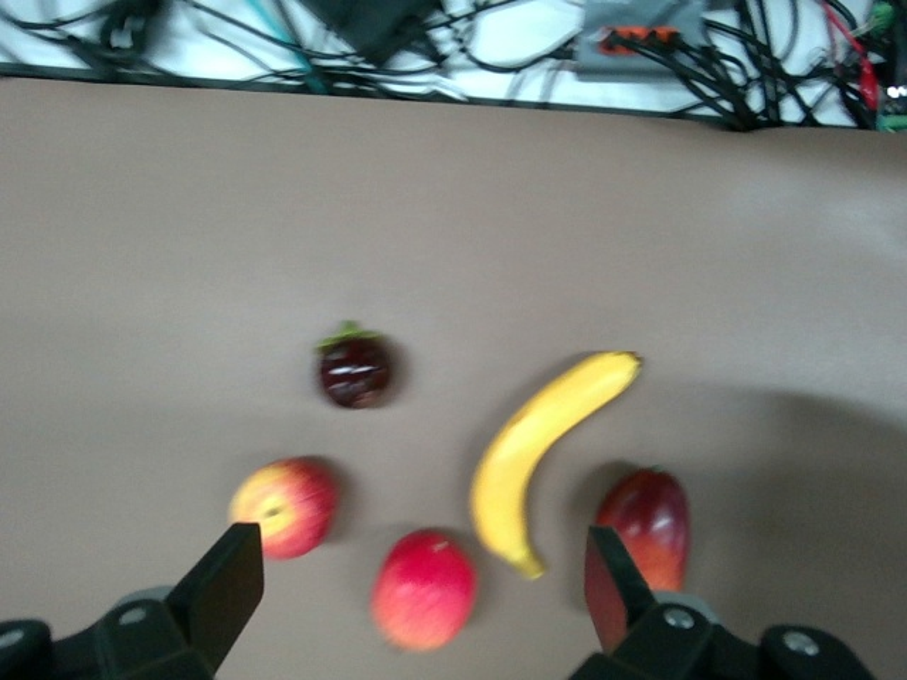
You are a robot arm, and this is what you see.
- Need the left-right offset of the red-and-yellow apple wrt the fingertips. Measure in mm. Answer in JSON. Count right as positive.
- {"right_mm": -117}
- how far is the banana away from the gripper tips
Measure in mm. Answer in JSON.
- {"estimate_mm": 254}
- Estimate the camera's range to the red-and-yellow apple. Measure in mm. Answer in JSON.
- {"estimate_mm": 399}
